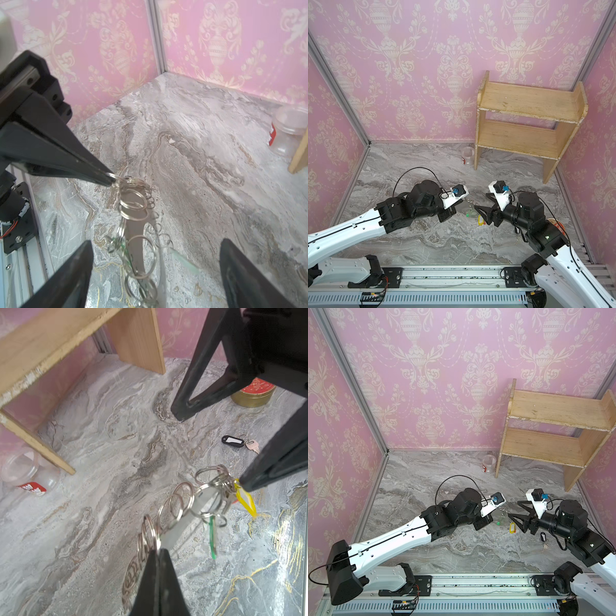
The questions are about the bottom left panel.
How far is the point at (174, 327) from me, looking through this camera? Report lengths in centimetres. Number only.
56

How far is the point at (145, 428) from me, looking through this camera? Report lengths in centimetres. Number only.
46

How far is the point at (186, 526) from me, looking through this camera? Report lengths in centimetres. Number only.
32

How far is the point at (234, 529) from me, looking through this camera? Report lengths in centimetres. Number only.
30

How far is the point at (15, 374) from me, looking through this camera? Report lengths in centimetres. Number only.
28

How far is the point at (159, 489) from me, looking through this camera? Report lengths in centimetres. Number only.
37

